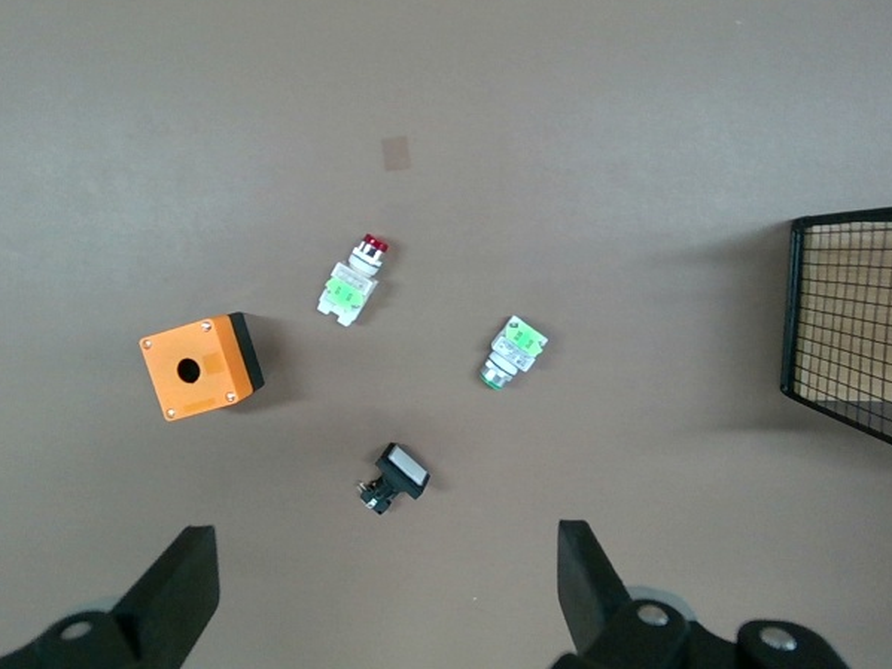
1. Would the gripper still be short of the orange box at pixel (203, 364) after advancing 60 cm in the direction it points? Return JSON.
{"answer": false}
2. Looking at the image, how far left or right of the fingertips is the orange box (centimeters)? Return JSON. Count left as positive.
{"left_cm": 18.3}
